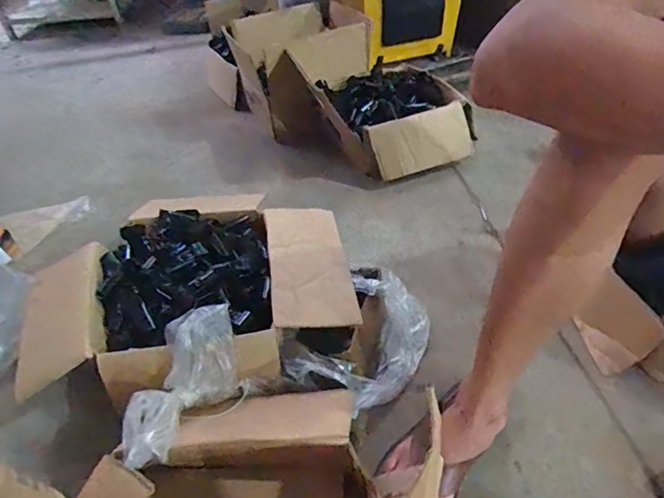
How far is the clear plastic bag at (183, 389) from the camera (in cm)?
68.1
